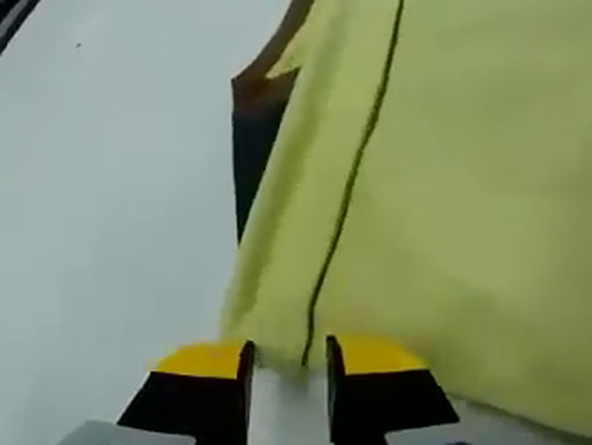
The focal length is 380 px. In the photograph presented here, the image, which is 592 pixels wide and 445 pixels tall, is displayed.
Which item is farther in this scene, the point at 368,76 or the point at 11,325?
the point at 11,325

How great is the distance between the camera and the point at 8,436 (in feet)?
0.62

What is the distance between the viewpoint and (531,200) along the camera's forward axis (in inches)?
4.67

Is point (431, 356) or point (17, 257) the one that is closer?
point (431, 356)

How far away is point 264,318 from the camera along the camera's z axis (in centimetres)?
14.4

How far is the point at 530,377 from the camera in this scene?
98 mm

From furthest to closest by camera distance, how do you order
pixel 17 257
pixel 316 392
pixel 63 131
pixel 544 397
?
pixel 63 131, pixel 17 257, pixel 316 392, pixel 544 397

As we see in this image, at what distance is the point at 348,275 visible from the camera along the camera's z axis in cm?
13.9

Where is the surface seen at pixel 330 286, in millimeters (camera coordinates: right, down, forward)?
(13, 24, 141)

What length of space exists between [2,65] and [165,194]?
772mm

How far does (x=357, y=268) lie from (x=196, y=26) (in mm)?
227

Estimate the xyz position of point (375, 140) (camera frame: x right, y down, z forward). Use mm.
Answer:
(34, -34, 155)

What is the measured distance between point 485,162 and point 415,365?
8.1 centimetres

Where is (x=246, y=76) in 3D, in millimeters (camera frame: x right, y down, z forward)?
(-28, -82, 202)

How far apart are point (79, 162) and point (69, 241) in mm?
67

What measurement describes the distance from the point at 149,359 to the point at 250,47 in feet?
0.61

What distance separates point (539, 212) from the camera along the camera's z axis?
116mm

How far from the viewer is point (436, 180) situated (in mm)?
137

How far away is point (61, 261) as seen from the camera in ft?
0.73

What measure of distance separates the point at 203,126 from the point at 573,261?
192 mm

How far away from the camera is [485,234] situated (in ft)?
0.40

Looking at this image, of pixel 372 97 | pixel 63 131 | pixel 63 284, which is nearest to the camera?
pixel 372 97

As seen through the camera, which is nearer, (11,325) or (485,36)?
(485,36)
